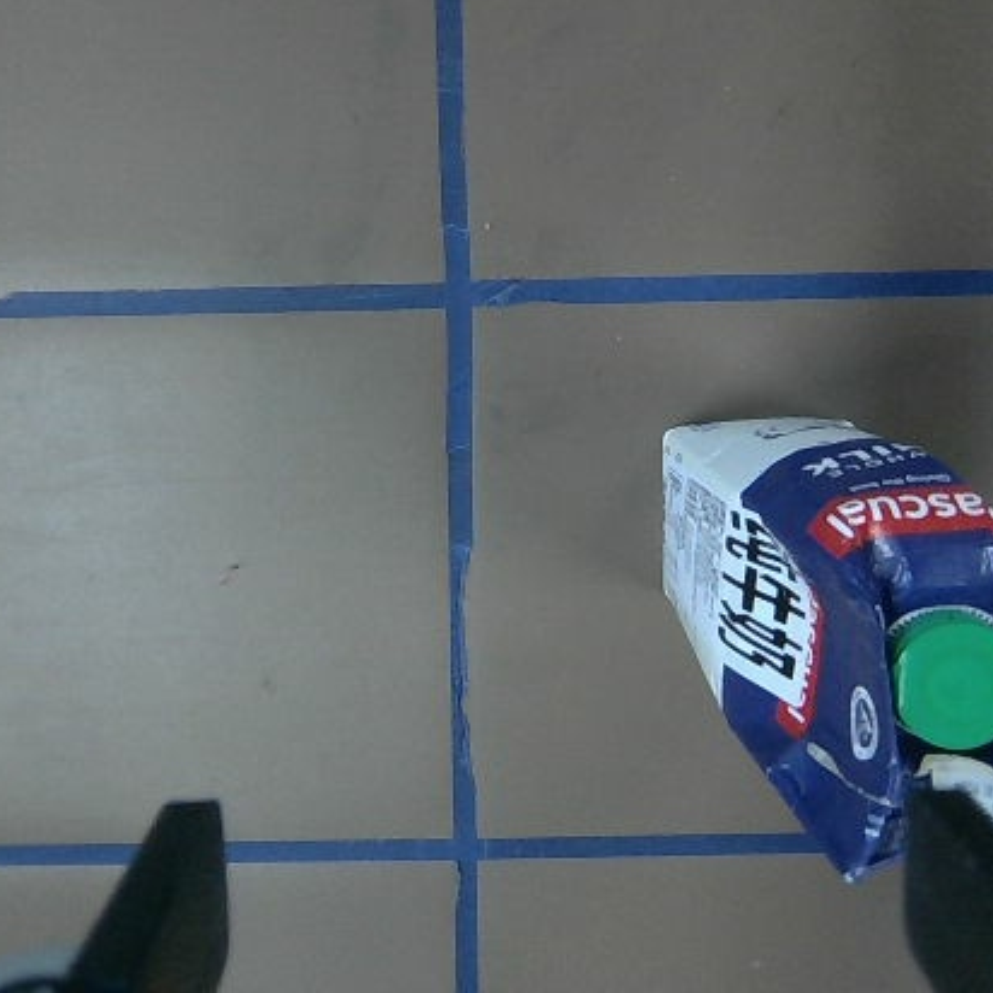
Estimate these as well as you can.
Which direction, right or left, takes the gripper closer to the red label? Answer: right
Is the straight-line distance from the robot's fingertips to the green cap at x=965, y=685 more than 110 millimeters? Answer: yes
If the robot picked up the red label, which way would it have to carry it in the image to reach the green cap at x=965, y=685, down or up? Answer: down
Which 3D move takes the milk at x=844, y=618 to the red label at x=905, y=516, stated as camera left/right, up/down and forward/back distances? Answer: 16 millimeters right, 25 millimeters up, 2 millimeters forward
